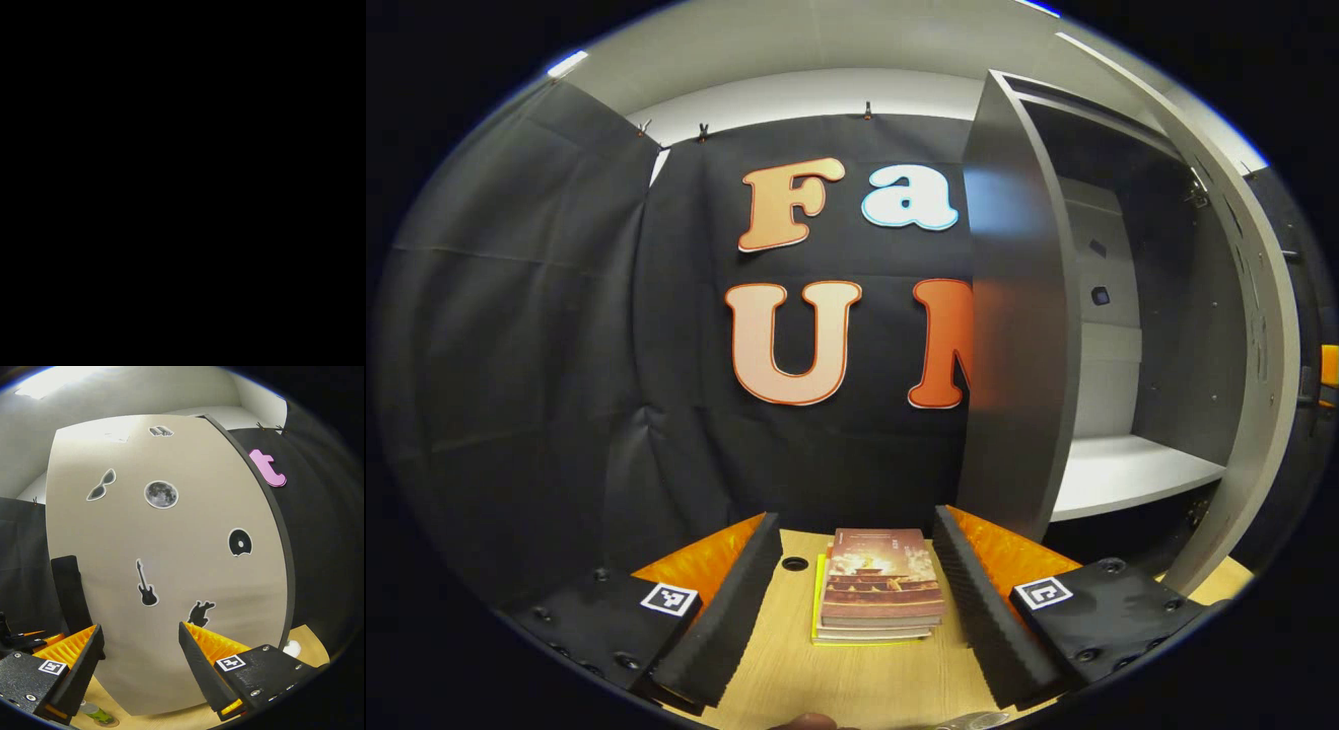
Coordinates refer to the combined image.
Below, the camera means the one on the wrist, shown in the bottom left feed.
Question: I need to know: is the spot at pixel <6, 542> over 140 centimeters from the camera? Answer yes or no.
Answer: No

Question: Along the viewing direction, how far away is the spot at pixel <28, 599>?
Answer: 58.3 centimeters

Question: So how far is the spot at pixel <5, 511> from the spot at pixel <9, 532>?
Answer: 22.1 centimeters

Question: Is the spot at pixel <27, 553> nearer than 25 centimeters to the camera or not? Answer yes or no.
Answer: No

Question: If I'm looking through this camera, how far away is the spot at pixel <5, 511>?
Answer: 56.8 centimeters

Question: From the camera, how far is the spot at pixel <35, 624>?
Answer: 57.2 centimeters

